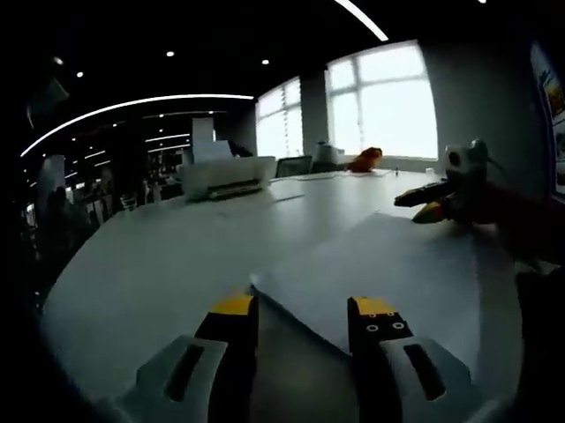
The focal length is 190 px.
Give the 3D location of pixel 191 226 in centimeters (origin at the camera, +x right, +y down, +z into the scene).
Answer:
(-23.4, 3.3, 35.7)

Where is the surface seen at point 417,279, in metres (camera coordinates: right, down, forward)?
(0.121, 0.070, 0.153)

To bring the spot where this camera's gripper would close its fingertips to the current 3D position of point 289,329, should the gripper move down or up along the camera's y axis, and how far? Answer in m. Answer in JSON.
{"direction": "down", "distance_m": 0.038}

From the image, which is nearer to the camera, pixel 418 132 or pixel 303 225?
pixel 303 225

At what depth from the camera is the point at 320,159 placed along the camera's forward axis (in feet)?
8.157

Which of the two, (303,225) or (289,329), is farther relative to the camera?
(303,225)

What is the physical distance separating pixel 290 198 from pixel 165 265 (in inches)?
16.89

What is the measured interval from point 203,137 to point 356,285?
5824 mm

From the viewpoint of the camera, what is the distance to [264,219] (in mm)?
385

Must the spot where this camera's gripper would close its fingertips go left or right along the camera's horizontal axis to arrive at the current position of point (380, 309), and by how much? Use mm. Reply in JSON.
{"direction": "right", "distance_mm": 48}

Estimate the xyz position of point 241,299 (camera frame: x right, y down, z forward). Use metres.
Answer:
(-0.034, 0.052, 0.098)

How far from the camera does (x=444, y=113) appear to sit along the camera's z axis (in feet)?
4.776

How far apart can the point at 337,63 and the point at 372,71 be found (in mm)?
708

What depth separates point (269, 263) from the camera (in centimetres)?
21.5

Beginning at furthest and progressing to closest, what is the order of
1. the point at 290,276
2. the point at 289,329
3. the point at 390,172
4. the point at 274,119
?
the point at 274,119 → the point at 390,172 → the point at 290,276 → the point at 289,329

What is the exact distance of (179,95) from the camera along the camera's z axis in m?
2.640

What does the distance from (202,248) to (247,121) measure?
16.935 feet

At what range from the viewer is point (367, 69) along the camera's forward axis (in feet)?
6.580

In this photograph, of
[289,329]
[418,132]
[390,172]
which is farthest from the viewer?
[418,132]

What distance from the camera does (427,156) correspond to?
1.815 meters

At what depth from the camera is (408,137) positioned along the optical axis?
1.938m

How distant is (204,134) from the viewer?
15.382ft

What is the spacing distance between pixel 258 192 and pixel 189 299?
612 mm

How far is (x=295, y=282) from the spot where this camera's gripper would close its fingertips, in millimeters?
55

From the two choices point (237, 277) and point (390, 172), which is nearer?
point (237, 277)

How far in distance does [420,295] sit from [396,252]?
0.285 ft

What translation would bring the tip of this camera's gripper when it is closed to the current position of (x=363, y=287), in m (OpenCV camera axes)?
(0.064, 0.022, 0.034)
